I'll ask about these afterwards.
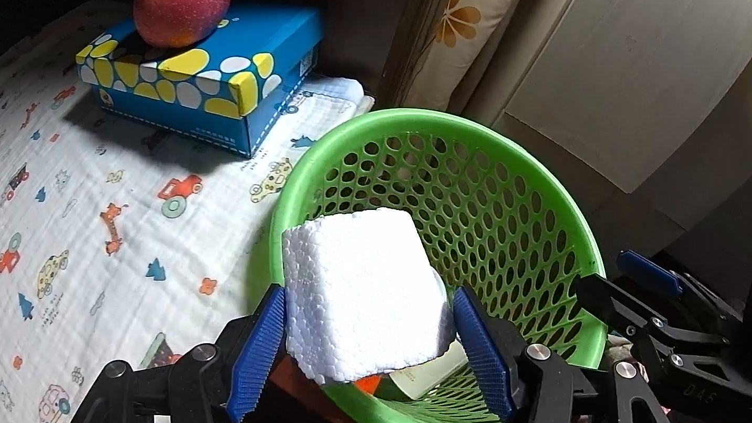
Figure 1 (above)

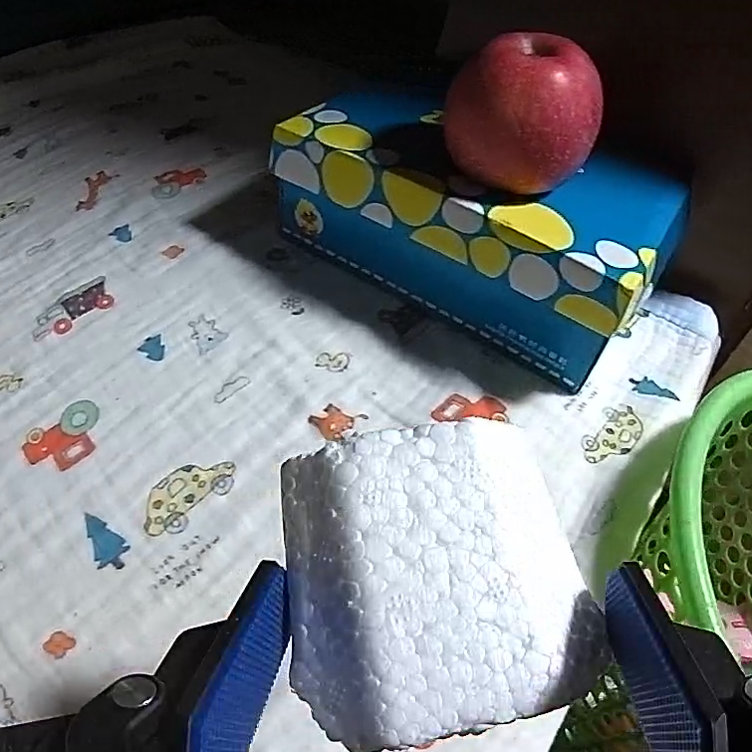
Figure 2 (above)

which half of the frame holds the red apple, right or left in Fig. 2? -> right
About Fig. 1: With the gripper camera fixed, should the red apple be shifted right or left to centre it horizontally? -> right
